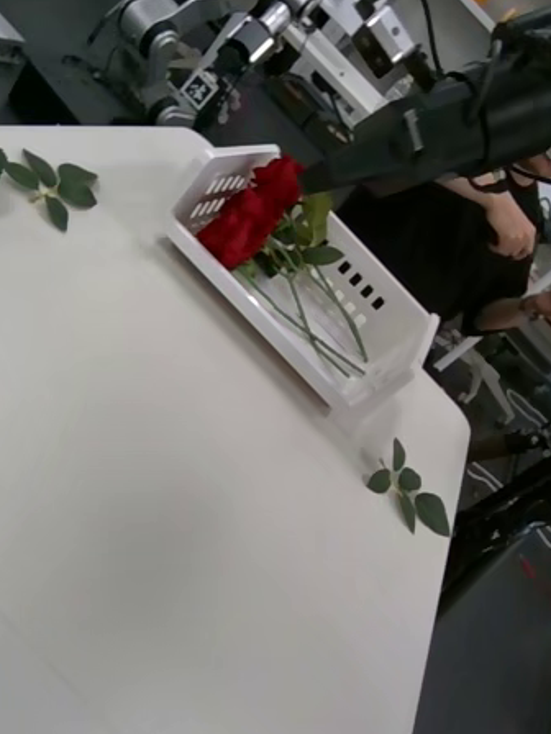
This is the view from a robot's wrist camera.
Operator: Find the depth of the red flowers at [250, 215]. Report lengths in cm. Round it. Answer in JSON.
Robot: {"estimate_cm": 84}
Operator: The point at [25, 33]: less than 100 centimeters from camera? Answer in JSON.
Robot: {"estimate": false}
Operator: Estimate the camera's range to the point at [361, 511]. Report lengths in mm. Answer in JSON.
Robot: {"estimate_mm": 708}
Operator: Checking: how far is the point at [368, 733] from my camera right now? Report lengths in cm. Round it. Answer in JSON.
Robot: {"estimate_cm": 50}
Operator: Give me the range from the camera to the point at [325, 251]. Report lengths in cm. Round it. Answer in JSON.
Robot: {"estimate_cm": 94}
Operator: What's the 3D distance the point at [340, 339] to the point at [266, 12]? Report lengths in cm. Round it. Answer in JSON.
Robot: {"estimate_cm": 160}
